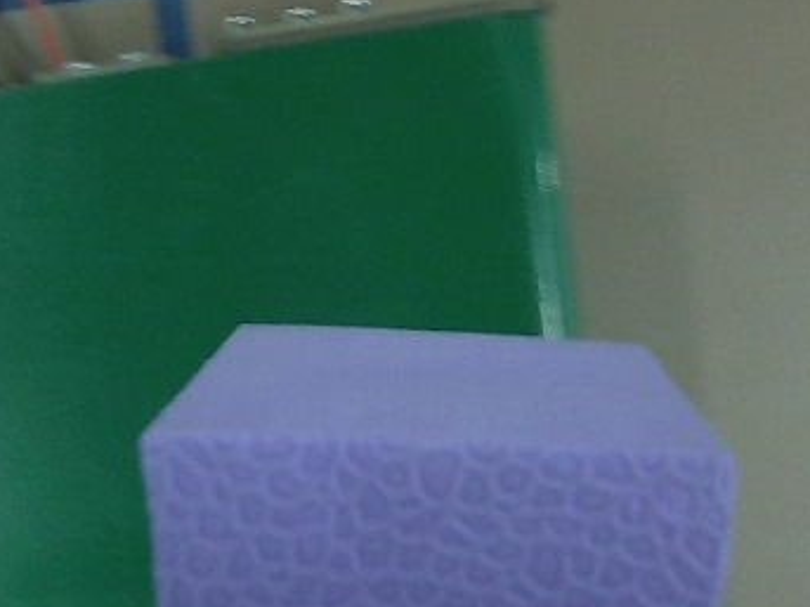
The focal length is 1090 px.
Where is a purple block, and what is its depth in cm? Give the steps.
Location: (442, 546)
Opposite edges: (157, 571), (726, 571)
Span in the image = 726 - 157 = 569 px
Physical span ≈ 5.9 cm
Depth = focal length × physical span / span in the image = 1090 × 5.9 / 569 = 11.3 cm
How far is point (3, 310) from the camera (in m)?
0.262
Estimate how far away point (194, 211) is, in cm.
26.1
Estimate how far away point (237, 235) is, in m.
0.261
